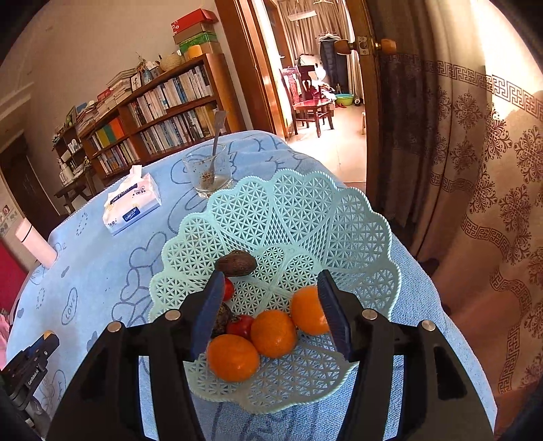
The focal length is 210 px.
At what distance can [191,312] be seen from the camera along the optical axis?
8.0 cm

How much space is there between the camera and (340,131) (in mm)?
2461

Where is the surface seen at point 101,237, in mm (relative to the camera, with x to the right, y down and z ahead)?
(-359, 33, 343)

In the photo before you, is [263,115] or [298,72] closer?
[263,115]

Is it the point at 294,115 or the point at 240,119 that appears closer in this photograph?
the point at 240,119

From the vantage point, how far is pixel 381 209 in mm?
1018

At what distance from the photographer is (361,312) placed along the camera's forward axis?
75 mm

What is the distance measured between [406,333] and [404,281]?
0.098 m

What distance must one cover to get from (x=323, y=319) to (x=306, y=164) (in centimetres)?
24.5

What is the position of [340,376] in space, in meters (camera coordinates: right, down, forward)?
(0.042, 0.089, 0.091)

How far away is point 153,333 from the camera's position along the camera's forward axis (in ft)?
0.204

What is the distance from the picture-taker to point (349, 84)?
3410 millimetres

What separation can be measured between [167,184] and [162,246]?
7.91 inches

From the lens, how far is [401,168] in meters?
0.814

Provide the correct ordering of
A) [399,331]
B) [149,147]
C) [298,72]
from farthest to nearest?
[298,72]
[149,147]
[399,331]

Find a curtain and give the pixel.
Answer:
(475,169)

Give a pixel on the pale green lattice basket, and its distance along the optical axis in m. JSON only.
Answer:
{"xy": [305, 217], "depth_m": 0.213}

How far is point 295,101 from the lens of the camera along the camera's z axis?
2472mm

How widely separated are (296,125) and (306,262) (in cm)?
289.2

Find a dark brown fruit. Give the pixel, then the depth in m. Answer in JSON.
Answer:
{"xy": [236, 264], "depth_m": 0.192}
